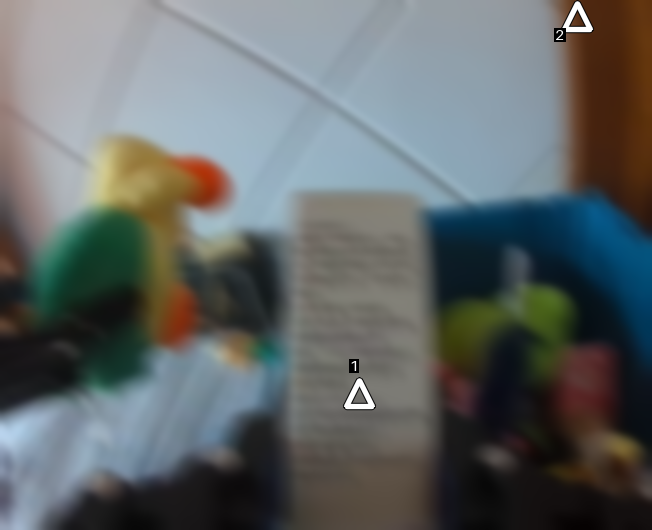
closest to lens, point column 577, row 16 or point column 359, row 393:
Point column 359, row 393
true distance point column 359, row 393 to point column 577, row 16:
670 millimetres
